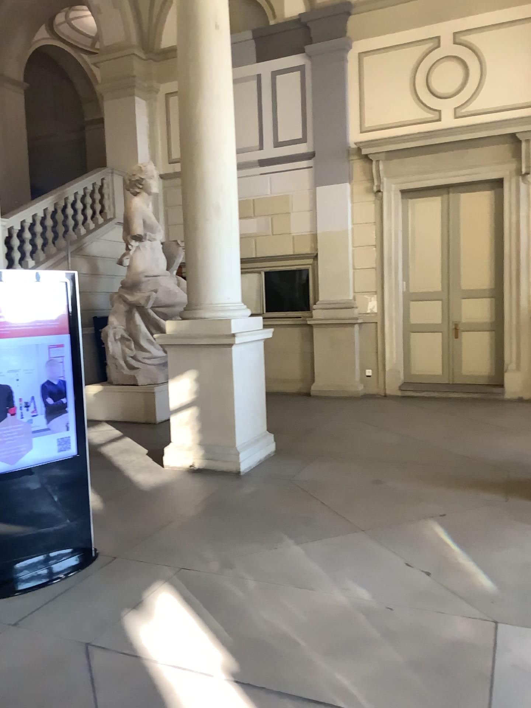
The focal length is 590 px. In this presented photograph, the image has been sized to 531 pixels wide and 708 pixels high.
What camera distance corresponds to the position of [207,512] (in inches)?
175

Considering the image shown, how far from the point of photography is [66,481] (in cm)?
359

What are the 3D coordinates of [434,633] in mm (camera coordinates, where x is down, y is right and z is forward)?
(1331, 788, 2721)

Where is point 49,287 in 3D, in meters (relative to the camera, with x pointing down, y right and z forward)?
(-0.35, -1.29, 3.54)

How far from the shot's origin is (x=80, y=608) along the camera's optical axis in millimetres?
3059

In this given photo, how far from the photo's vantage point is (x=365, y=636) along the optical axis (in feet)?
8.94

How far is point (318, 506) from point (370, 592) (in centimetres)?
137

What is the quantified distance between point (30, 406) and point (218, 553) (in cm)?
147

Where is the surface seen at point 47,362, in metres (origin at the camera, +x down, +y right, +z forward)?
(0.10, -1.32, 3.58)

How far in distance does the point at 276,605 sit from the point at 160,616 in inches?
23.2

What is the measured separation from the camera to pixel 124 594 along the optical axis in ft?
10.5

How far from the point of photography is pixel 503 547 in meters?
3.62

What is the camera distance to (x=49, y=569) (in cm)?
335

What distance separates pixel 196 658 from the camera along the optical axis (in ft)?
8.55

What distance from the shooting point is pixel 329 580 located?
10.7 feet
